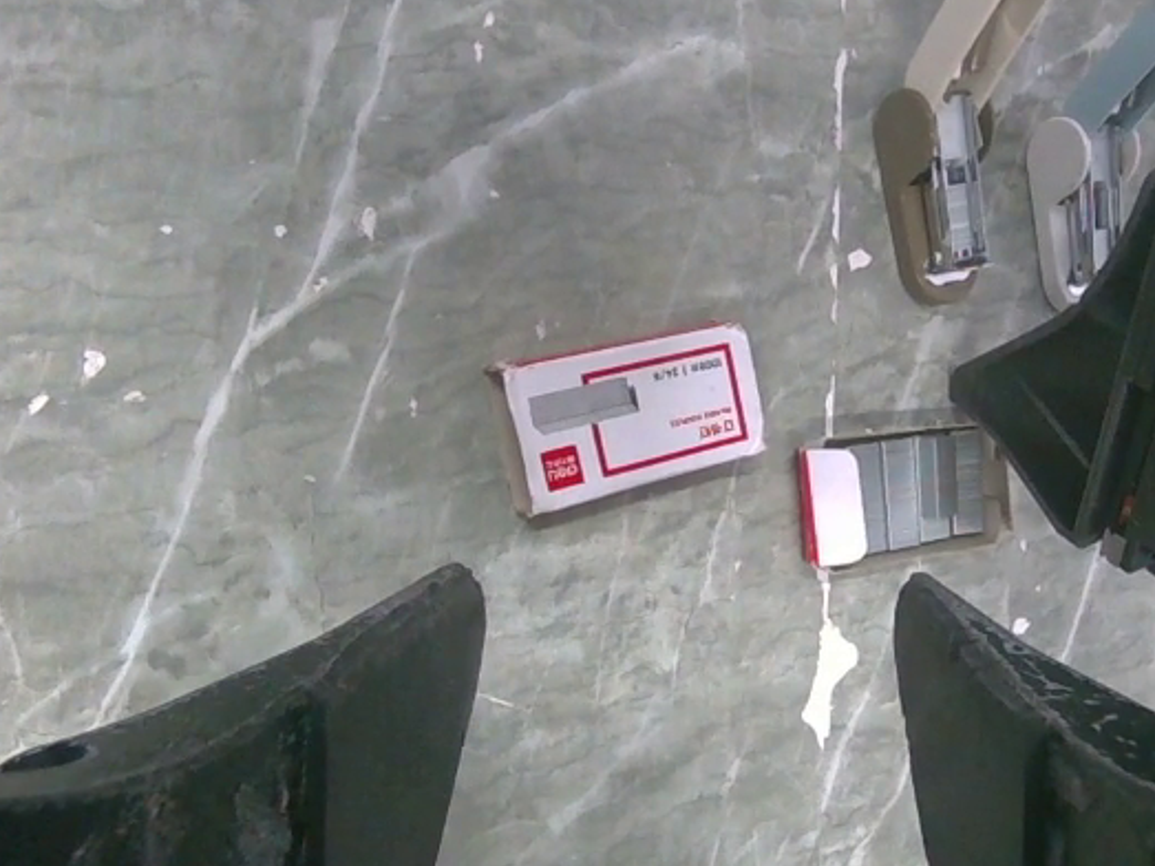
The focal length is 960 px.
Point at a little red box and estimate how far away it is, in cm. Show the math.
Location: (632, 414)
Opposite edges: (509, 441), (756, 394)
Size in the image = √((756 - 509)² + (441 - 394)²) = 251 px
Real size ≈ 6.9 cm
Depth = focal length × real size / size in the image = 960 × 6.9 / 251 = 26.4 cm
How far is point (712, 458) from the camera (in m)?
0.258
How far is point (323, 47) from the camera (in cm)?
22.2
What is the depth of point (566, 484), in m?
0.240
